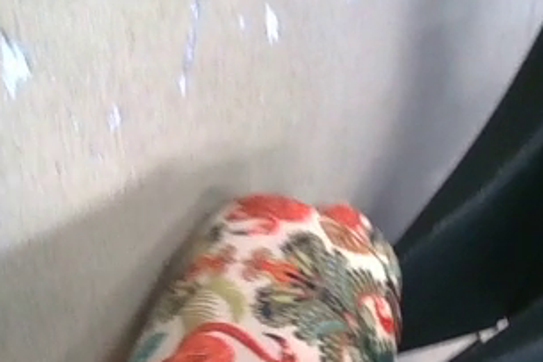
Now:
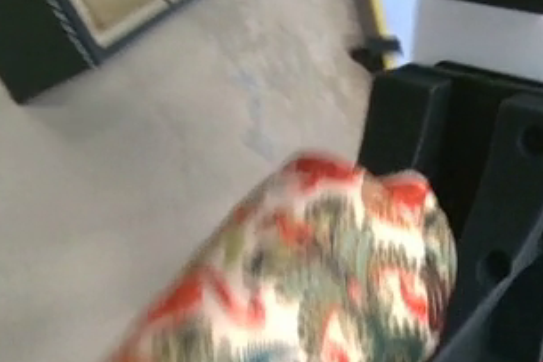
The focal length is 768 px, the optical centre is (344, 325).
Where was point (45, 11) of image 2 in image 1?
out of view
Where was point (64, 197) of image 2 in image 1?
[447, 15]
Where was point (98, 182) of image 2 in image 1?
[474, 4]
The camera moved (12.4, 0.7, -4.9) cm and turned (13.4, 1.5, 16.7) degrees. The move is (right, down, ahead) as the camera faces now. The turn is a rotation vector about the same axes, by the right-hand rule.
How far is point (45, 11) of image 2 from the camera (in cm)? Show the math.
Same point in image 1: out of view, so can't triangulate
Depth by eye ≈ 28.0 cm
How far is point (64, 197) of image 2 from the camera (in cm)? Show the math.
Same point in image 1: (447, 15)
Lens distortion: small
Without the rotation = (447, 15) rotated by (-13.4, -1.5, -16.7) degrees = (359, 195)
Shift in x = 359 - 64 = 295 px
Pixels from centre = 359 - 344 = 15 px
Depth = (focal length × move right - pixels from centre × move ahead) / shift = (768 × 12.4 - 15 × (-4.9)) / 295 = (9523.2 - (-73.5)) / 295 = 9596.7 / 295 = 32.5 cm
